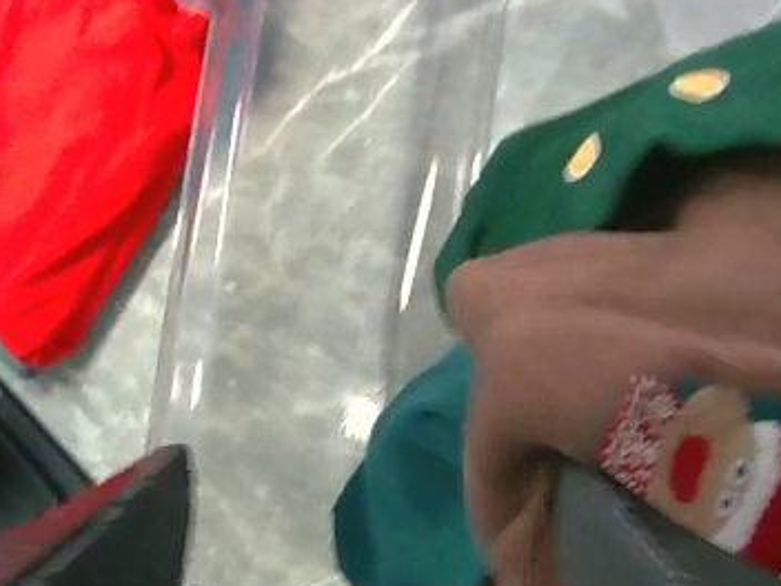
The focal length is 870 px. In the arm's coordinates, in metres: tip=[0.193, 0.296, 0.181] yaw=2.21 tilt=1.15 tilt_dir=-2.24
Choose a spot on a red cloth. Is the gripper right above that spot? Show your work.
Red cloth: at (9, 87)
Spot straight below the gripper: (645, 506)
Offset right in the image ≈ -0.290 m
Offset up in the image ≈ 0.208 m
Image right, in the arm's axes = (cos(yaw), sin(yaw)) = (cos(2.21), sin(2.21)) = (-0.597, 0.803)
Image up, in the arm's axes = (-sin(yaw), cos(yaw)) = (-0.803, -0.597)
Move = offset right · image right + offset up · image up = -0.290 · (-0.597, 0.803) + 0.208 · (-0.803, -0.597) = (0.006, -0.357) m
Target = tip + move = (0.193, 0.296) + (0.006, -0.357) = (0.199, -0.061) m
Distance to move = √(0.006² + (-0.357)²) = 0.357 m
Lined up (within 0.02 m)? 0.357 ≥ 0.02, so no
